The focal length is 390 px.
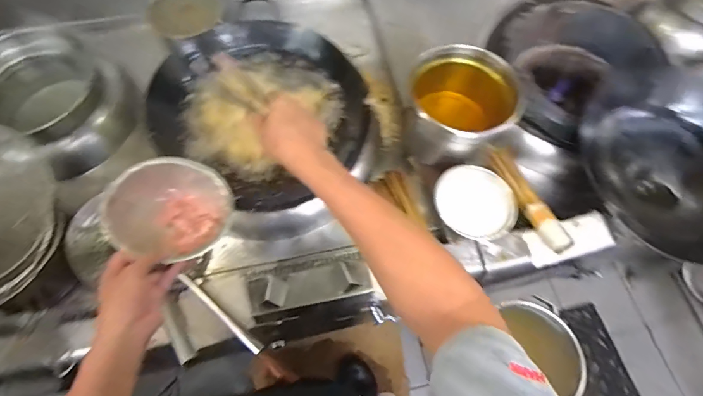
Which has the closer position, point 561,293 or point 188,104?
point 188,104

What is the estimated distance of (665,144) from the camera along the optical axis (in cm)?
88.6

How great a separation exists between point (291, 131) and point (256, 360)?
3.483ft

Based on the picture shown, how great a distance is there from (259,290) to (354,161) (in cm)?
35.3

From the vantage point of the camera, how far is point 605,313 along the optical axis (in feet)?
5.01

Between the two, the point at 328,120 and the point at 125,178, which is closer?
the point at 125,178

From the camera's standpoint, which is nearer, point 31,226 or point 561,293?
point 31,226

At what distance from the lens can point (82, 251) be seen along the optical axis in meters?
0.83

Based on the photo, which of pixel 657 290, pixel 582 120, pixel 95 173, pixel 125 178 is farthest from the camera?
pixel 657 290

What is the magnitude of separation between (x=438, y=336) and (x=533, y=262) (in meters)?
0.58

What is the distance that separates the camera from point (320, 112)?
0.85 m

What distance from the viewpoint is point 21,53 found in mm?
1000

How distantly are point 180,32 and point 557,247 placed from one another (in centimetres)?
103.0

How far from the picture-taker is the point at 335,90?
88.8 cm

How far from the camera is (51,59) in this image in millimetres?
1040

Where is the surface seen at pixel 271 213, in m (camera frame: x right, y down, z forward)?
(-0.174, 0.035, 0.873)

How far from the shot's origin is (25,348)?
0.77 m

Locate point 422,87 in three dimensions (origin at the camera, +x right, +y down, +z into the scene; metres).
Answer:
(0.154, -0.239, 0.847)

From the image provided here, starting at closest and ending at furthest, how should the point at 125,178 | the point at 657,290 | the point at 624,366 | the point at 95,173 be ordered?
the point at 125,178, the point at 95,173, the point at 624,366, the point at 657,290

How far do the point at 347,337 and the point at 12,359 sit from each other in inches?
37.69

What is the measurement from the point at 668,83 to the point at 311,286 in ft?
2.84

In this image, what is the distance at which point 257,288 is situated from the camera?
2.702ft

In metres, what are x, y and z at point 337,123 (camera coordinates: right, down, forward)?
(-0.029, -0.163, 0.862)
